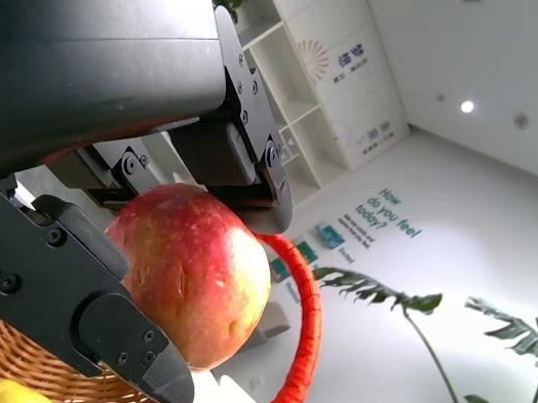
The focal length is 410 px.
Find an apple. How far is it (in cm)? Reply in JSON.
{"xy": [197, 277], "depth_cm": 13.2}
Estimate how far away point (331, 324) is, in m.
2.980
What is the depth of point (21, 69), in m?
0.061
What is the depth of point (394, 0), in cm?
311.9
